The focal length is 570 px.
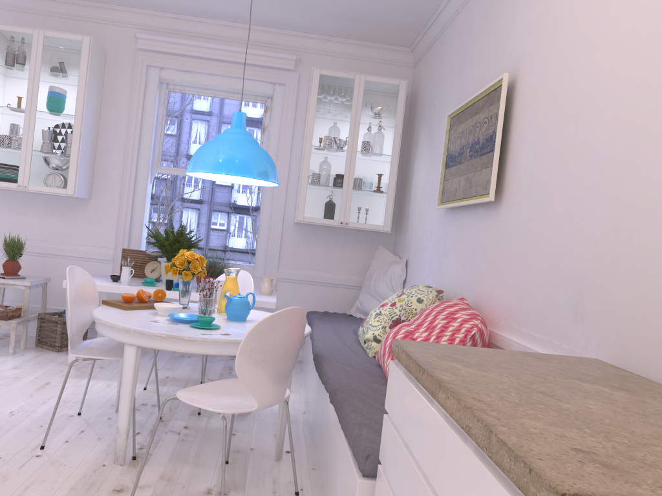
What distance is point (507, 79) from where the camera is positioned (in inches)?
110

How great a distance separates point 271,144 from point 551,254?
11.2 feet

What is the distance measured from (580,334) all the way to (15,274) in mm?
4251

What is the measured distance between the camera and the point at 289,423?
2.48 meters

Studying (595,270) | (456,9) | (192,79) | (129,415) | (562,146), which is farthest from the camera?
(192,79)

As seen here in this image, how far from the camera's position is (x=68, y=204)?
503 cm

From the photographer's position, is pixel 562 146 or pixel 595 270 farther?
pixel 562 146

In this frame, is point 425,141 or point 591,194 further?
point 425,141

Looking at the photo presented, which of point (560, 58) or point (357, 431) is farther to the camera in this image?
point (560, 58)

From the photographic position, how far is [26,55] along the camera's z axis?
4.60 meters

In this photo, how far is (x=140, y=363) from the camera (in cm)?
443

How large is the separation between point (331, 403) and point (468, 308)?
2.61ft

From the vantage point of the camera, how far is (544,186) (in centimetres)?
239

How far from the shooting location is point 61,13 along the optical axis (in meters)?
4.98

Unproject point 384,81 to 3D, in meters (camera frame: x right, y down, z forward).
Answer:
(0.45, -1.42, 4.86)

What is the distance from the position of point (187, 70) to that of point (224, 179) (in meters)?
1.91

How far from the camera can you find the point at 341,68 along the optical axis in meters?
5.23

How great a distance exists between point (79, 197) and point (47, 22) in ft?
5.17

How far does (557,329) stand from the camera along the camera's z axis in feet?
7.04

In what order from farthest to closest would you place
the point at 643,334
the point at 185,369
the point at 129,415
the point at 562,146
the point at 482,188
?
the point at 185,369
the point at 482,188
the point at 129,415
the point at 562,146
the point at 643,334

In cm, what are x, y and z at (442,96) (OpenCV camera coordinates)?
(81, -110, 418)

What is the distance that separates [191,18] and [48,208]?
2087 millimetres

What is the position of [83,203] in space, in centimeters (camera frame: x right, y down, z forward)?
(-218, -40, 505)
